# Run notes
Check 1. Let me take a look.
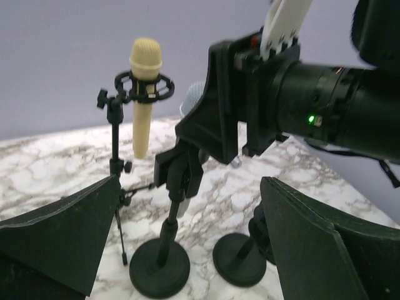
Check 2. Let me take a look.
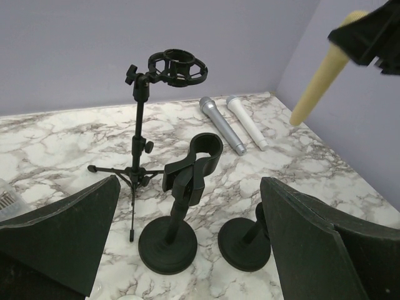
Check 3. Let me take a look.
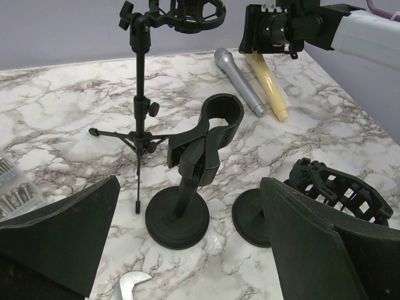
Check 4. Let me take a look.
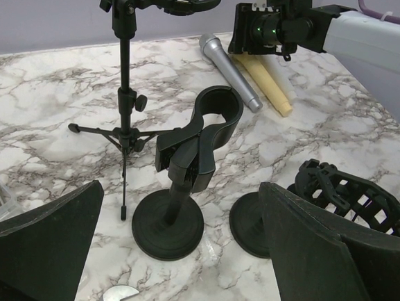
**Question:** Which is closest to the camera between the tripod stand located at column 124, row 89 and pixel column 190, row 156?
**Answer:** Pixel column 190, row 156 is nearer.

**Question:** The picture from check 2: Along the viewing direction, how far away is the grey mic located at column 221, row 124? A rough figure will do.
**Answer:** 28 inches from the camera.

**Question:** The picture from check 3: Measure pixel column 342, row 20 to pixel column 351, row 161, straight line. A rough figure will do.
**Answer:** My estimate is 14 inches.

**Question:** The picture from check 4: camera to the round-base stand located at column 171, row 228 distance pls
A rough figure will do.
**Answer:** The camera is 16 inches from the round-base stand located at column 171, row 228.

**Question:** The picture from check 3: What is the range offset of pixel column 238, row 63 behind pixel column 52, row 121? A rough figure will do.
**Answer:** 9 inches.

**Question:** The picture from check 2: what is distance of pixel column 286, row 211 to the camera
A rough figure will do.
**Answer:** Roughly 4 inches from the viewpoint.

